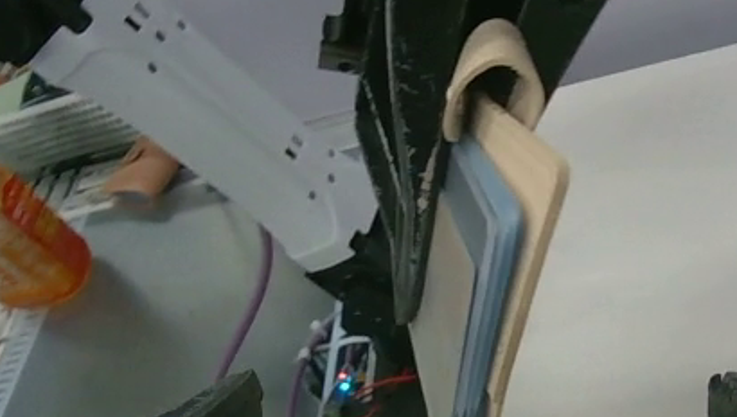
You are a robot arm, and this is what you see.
Q1. Which one's nearer, the spot at pixel column 347, row 245 or the spot at pixel column 565, row 101?
A1. The spot at pixel column 347, row 245.

Q2. the spot at pixel column 565, row 58 vs the spot at pixel column 223, row 142, which is further away
A2. The spot at pixel column 223, row 142.

Q3. How far does the camera sit from the spot at pixel column 319, row 92?
A3. 842 mm.

Q4. i need the depth for the spot at pixel column 633, row 331
A4. 534 mm.

Q5. Is the spot at pixel column 67, row 252 less than 400 mm away from where the picture was taken?
A5. No.

